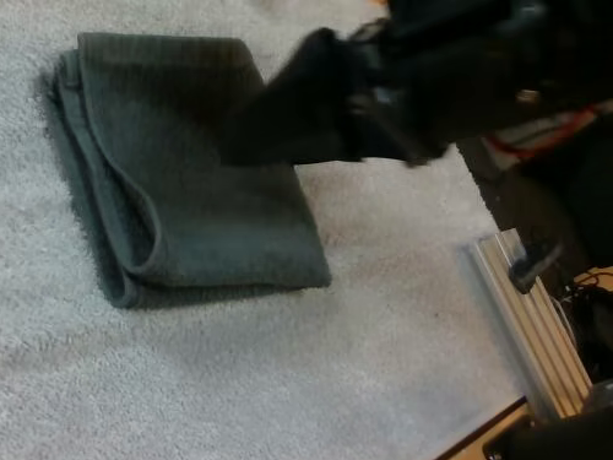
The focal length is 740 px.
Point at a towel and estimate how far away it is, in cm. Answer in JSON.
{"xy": [186, 227], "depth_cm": 37.7}
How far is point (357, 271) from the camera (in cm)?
47.1
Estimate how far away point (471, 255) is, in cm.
58.6
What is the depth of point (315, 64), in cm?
31.3
